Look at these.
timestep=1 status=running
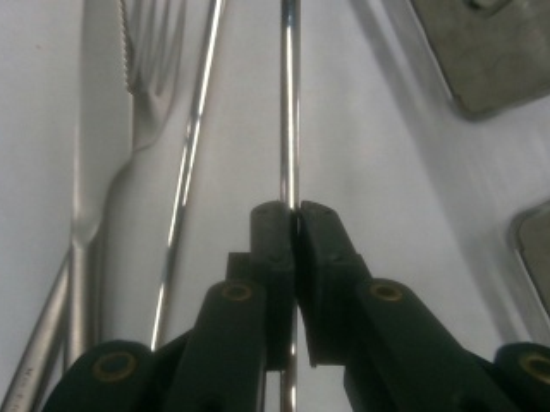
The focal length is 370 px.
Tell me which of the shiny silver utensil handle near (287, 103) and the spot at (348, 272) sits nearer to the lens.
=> the spot at (348, 272)
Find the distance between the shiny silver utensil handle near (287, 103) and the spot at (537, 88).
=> around 8.8 centimeters
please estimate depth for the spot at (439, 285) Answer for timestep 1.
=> around 16.6 centimeters
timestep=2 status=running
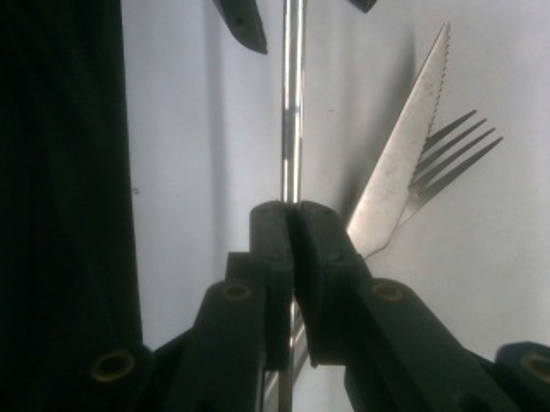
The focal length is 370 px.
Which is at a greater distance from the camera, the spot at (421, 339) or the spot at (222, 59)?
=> the spot at (222, 59)
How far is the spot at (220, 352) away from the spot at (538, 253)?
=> around 19.0 centimeters
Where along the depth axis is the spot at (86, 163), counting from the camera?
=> around 18.6 centimeters
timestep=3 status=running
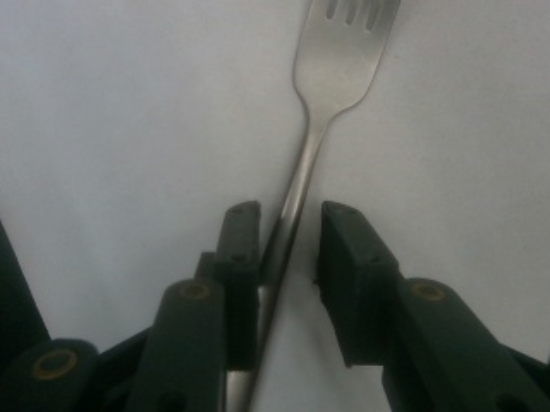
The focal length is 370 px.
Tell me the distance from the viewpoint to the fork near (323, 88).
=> around 11.1 centimeters
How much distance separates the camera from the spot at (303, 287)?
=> around 11.4 centimeters
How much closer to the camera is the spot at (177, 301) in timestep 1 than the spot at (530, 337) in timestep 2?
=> 3.3 centimeters
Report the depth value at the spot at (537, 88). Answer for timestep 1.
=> around 12.9 centimeters
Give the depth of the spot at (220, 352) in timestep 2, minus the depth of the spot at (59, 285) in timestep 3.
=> -6.2 centimeters
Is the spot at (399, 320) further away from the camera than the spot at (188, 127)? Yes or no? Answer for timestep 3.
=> no
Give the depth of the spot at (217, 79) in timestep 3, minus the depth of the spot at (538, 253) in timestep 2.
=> -7.3 centimeters
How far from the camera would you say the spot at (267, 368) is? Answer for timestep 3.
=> around 11.5 centimeters
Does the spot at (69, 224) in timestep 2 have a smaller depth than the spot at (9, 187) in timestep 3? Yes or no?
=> no
